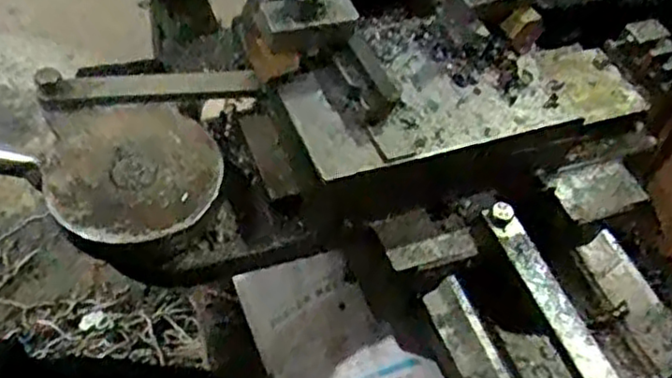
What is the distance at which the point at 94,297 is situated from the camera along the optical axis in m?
1.33

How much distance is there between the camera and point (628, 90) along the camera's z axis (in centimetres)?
52.4

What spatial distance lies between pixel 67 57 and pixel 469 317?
5.063 feet

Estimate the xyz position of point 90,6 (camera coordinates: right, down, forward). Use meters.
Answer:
(-0.700, -0.521, 2.040)

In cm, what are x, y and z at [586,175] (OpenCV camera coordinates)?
(17.2, -0.9, 49.2)

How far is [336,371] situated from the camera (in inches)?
19.91

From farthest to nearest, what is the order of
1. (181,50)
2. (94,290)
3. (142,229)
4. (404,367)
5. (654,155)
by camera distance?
1. (94,290)
2. (181,50)
3. (654,155)
4. (404,367)
5. (142,229)

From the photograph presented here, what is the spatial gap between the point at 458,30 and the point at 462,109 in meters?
0.06

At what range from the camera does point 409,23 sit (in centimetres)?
47.4

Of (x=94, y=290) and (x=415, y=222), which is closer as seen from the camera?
(x=415, y=222)

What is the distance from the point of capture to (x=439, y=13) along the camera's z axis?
0.47 meters

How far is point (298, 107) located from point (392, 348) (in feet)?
0.63

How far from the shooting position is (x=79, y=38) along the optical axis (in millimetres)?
2027

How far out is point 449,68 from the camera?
1.493 feet

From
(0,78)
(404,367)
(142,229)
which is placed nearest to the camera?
(142,229)

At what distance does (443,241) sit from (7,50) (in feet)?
5.08

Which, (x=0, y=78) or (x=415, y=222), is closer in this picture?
(x=415, y=222)

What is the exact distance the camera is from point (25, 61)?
1.67m

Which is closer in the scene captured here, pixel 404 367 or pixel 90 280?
pixel 404 367

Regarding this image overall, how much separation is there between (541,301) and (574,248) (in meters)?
0.09

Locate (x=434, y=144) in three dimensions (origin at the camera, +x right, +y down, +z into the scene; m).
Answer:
(0.057, -0.026, 0.414)

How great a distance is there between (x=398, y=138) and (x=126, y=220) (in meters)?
0.16

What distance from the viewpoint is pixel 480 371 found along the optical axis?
1.346 feet
